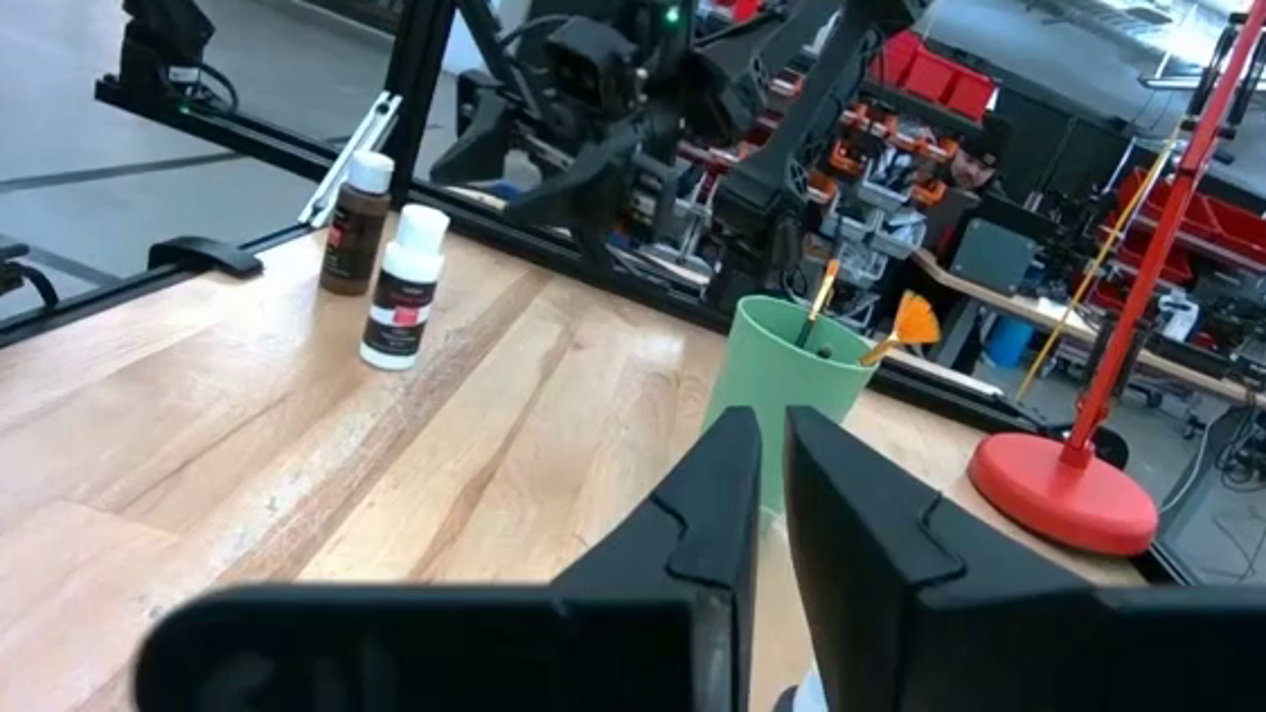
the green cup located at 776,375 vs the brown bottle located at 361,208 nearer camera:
the green cup
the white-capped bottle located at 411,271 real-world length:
10 centimeters
